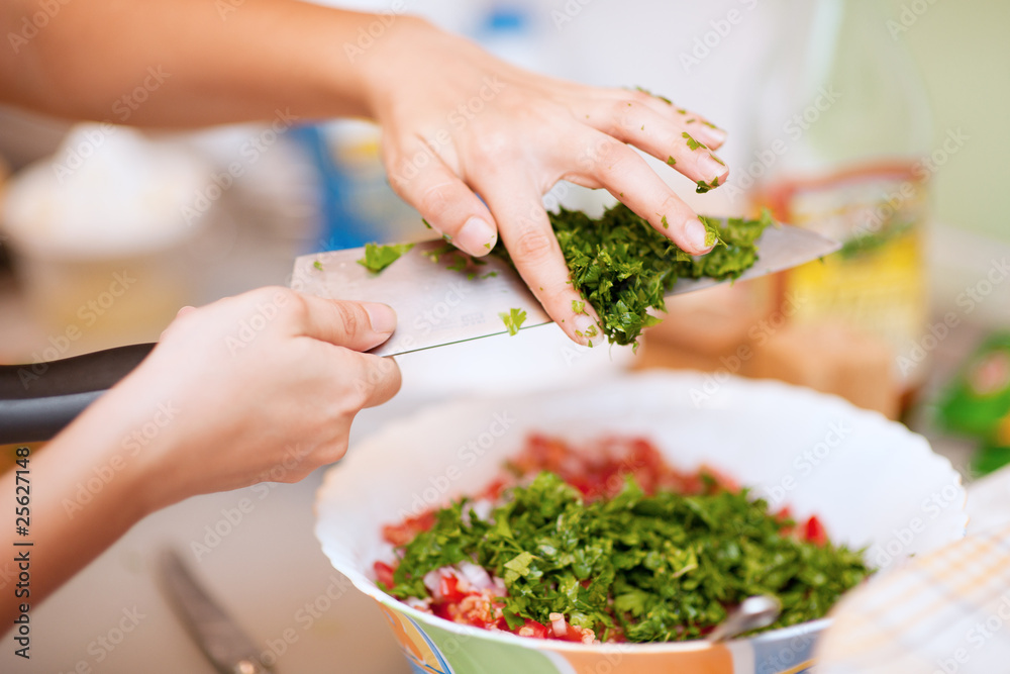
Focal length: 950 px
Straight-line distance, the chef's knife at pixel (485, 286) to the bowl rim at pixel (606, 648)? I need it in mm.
About 141 millimeters.
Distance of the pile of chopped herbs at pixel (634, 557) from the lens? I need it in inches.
That's 14.7 inches.
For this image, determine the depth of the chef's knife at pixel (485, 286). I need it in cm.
Somewhere near 36.9 centimeters.
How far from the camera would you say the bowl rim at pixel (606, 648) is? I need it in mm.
The depth is 306 millimeters.
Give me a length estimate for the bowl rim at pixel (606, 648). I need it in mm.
214 millimeters, roughly.
